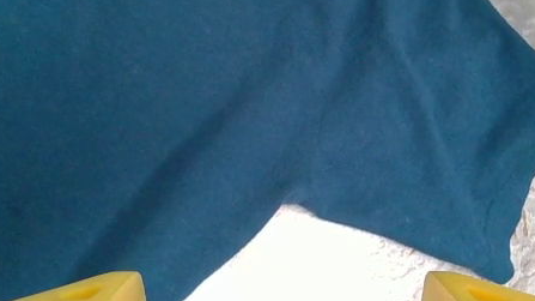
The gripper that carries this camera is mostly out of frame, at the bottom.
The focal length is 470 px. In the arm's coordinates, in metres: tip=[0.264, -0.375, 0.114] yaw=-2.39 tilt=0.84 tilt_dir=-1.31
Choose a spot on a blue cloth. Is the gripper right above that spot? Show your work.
Blue cloth: pixel (163, 37)
Where the gripper would land: (167, 278)
Error right in the picture ≈ -0.008 m
Error up in the picture ≈ 0.092 m
Picture right, in the arm's axes = (cos(yaw), sin(yaw)) = (cos(-2.39), sin(-2.39)) = (-0.731, -0.683)
Picture up, in the arm's axes = (-sin(yaw), cos(yaw)) = (0.683, -0.731)
Move = error right * picture right + error up * picture up = -0.008 * (-0.731, -0.683) + 0.092 * (0.683, -0.731) = (0.069, -0.062) m
New position = tip + move = (0.264, -0.375) + (0.069, -0.062) = (0.333, -0.437) m
Distance to move = sqrt(0.069^2 + (-0.062)^2) = 0.093 m
Lined up (within 0.02 m)? 0.093 >= 0.02, so no
